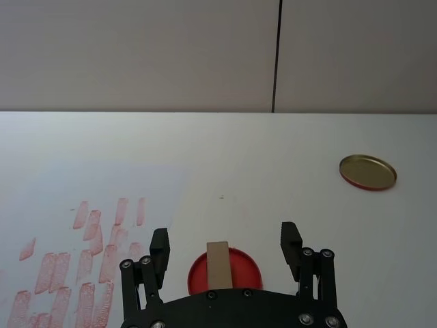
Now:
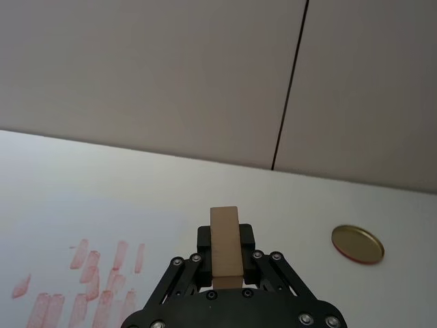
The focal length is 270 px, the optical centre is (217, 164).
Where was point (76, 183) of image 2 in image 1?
[71, 151]
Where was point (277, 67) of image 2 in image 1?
out of view
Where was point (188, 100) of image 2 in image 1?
[172, 48]
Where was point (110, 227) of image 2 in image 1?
[109, 186]
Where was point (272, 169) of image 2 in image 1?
[273, 111]
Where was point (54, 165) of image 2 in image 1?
[48, 137]
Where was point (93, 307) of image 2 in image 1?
[98, 261]
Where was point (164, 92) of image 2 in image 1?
[145, 43]
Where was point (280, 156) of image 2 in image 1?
[279, 95]
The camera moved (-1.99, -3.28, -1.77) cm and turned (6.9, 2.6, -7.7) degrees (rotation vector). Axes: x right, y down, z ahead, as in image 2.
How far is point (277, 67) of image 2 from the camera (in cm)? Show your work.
Same point in image 1: out of view, so can't triangulate
Estimated depth: about 42.1 cm
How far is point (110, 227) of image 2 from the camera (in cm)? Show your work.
Same point in image 1: (109, 186)
Lens distortion: small
Without the rotation = (109, 186) rotated by (-6.9, -2.6, 7.7) degrees = (89, 204)
Parallax in y = 204 - 227 = -23 px
Pixels from centre = 204 - 164 = 40 px
Depth = (focal length * move down - pixels from centre * move ahead) / parallax = (270 * (-3.28) - 40 * (-1.77)) / (-23) = (-885.6 - (-70.8)) / (-23) = -814.8 / (-23) = 35.4 cm
